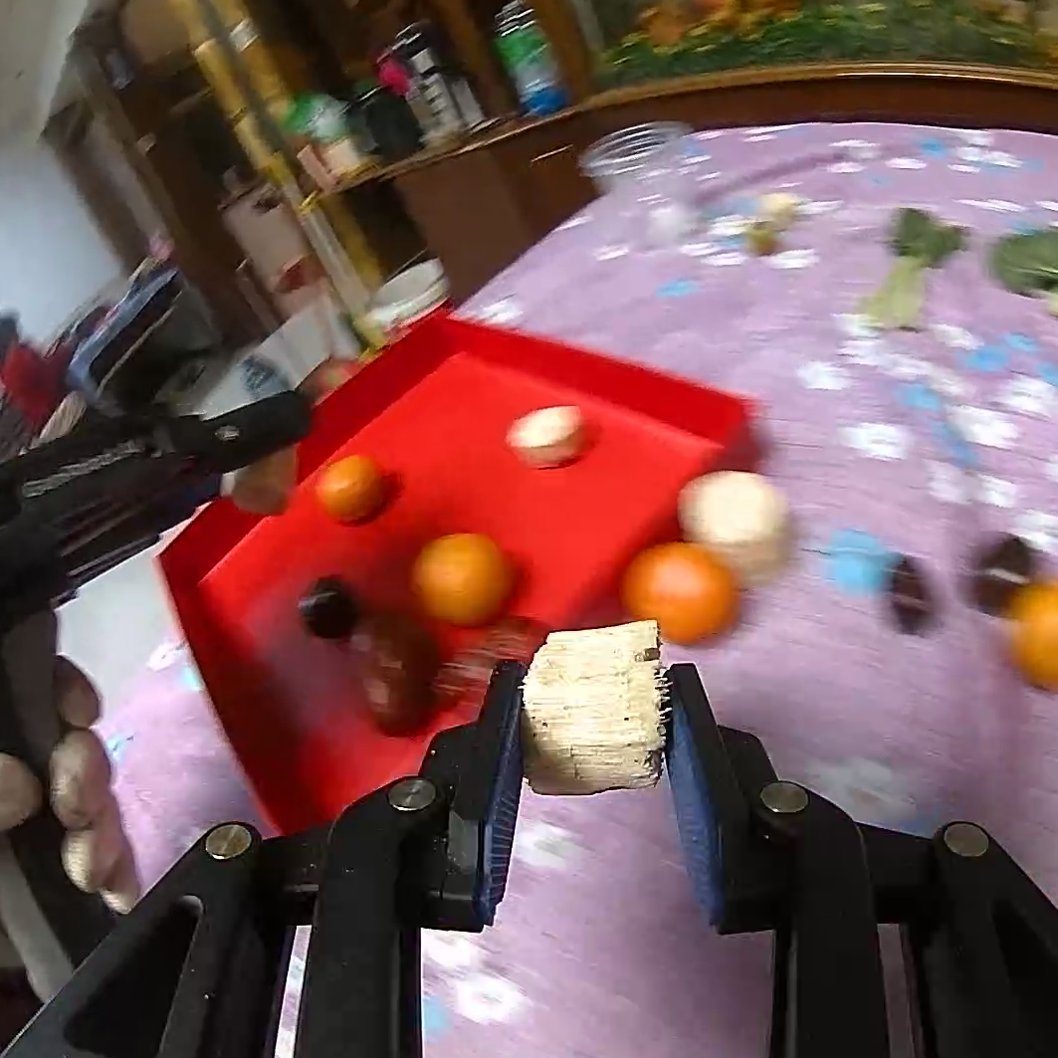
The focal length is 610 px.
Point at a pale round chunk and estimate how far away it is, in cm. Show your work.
Location: (735, 516)
Edges: (692, 481), (788, 560)
Apparent size = sqrt((788 - 692)^2 + (560 - 481)^2) = 124 px
Actual size ≈ 4.4 cm
Depth = focal length * actual size / apparent size = 610 * 4.4 / 124 = 21.6 cm
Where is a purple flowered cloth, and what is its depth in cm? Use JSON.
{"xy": [1046, 829], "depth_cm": 11.9}
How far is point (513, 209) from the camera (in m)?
1.40
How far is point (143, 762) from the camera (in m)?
0.24
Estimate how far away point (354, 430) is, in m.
0.35
